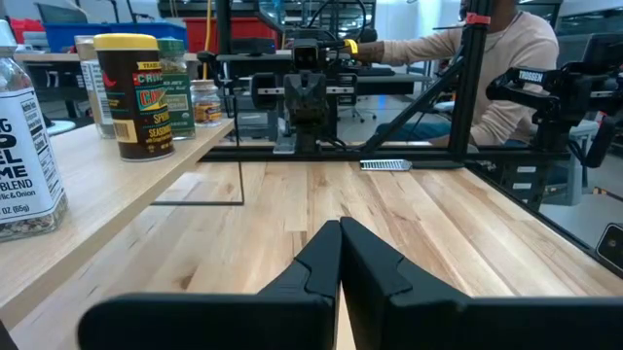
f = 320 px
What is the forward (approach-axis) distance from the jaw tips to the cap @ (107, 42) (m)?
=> Roughly 0.188 metres.
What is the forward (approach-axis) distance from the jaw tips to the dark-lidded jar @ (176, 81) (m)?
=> Roughly 0.273 metres.
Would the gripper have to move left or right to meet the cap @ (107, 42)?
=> Left, that's it.
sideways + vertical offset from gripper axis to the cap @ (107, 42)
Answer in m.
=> To center the cap @ (107, 42) on the tool axis, the gripper moves 0.184 metres to the left and 0.073 metres up.
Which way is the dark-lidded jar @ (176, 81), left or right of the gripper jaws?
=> Confirmed: left.
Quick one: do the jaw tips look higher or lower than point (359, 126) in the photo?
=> In the photo, the jaw tips appear lower than point (359, 126).
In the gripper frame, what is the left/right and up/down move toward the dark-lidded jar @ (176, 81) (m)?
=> Move the gripper 0.166 metres to the left and 0.038 metres up.
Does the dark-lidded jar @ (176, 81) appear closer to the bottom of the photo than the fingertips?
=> No.
